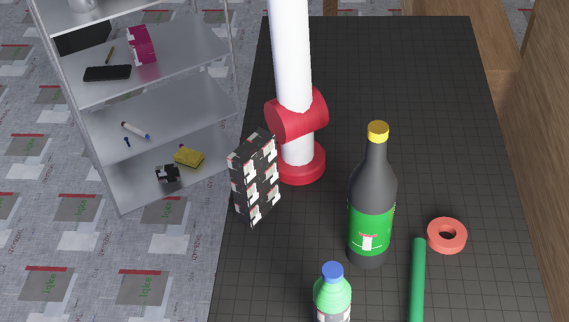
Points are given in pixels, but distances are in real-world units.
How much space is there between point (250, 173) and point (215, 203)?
44.23 inches

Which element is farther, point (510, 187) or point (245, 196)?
point (510, 187)

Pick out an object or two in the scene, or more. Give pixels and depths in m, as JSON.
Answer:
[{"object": "bottle", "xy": [332, 299], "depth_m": 0.810}, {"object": "box", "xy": [255, 177], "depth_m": 0.999}]

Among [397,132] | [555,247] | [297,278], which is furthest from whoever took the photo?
[555,247]

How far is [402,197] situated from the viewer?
1110 mm

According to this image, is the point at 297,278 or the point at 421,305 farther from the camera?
the point at 297,278

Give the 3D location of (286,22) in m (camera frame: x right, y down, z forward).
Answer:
(0.003, -0.219, 0.912)

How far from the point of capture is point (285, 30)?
36.33 inches

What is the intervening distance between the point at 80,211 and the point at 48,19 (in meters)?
0.774

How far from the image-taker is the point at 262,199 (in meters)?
1.056

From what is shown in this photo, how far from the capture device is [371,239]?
938 millimetres

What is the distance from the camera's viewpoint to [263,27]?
154.6 cm

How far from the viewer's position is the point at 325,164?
116.0 centimetres

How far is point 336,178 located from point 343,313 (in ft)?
1.210

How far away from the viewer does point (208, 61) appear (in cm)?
182.8

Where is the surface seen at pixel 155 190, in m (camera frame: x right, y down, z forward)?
(-0.480, 0.108, 2.128)

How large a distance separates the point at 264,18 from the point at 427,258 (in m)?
0.854

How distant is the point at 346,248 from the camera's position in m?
1.012
